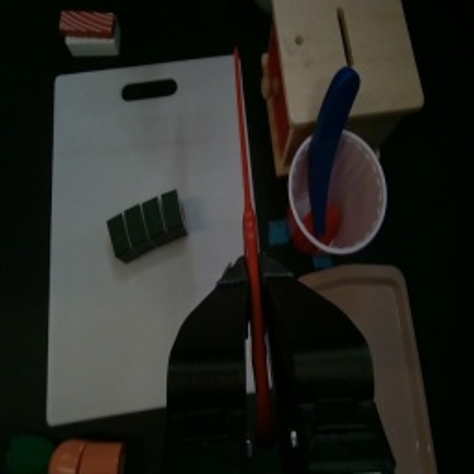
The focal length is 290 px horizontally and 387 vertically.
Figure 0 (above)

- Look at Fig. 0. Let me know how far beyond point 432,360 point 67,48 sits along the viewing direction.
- ~0.108 m
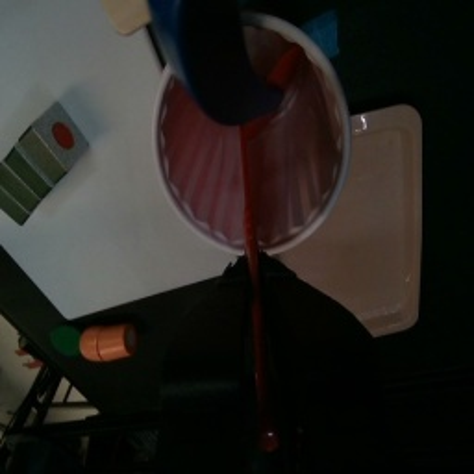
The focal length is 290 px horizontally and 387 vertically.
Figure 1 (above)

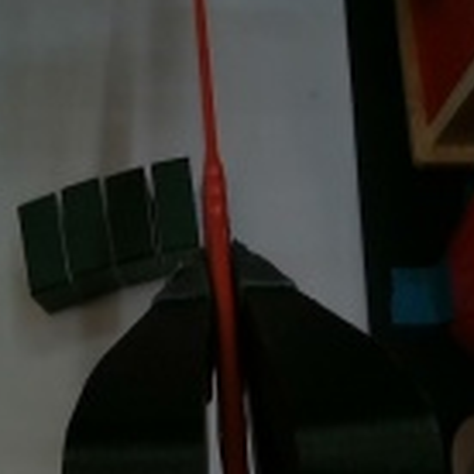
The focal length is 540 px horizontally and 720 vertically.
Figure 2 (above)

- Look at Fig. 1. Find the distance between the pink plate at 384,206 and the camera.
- ~0.291 m
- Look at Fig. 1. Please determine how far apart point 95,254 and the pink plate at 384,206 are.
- ~0.335 m
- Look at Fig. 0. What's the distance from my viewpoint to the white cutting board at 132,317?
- ~0.365 m
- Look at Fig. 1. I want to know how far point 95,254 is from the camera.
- ~0.359 m
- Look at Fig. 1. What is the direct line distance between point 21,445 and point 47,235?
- ~0.458 m
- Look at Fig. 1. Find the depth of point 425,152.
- ~0.262 m
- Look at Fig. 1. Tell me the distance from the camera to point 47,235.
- ~0.351 m
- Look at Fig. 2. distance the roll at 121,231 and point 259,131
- ~0.108 m
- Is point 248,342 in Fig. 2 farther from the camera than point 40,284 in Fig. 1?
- No
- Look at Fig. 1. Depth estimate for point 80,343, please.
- ~0.413 m
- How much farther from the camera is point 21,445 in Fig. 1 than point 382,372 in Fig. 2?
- 0.511 m
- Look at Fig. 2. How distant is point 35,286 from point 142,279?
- ~0.057 m
